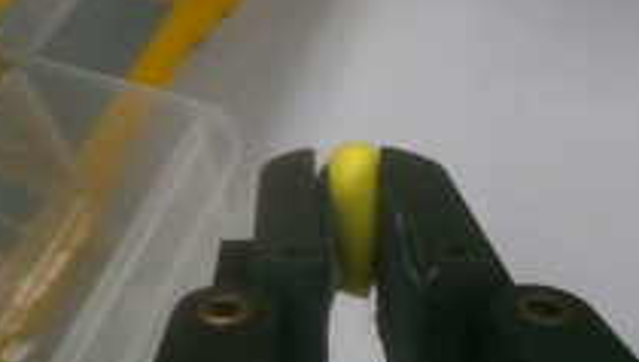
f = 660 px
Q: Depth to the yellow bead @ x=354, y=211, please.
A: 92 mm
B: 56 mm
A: A: 92 mm
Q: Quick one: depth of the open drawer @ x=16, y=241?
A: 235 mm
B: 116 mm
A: A: 235 mm
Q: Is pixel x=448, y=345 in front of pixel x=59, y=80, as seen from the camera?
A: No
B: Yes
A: B: Yes
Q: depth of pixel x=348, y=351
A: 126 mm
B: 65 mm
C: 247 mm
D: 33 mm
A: C: 247 mm
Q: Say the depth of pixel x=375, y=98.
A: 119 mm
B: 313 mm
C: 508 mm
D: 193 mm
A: B: 313 mm
